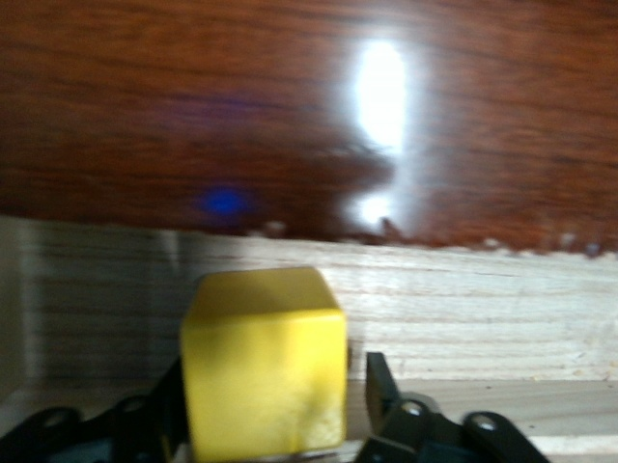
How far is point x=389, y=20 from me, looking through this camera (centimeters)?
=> ~6.4 cm.
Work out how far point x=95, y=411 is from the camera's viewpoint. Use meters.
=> ~0.142 m.
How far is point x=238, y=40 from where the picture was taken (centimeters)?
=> ~6.1 cm.
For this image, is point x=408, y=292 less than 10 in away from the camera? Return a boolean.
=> True
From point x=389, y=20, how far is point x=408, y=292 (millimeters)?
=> ~126 mm.
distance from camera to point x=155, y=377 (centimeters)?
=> ~15.9 cm.
